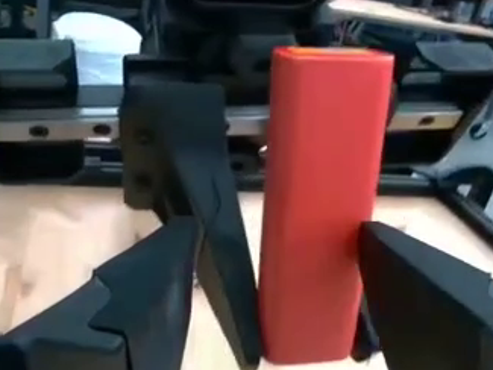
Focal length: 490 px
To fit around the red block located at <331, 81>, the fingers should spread 2.4 cm.
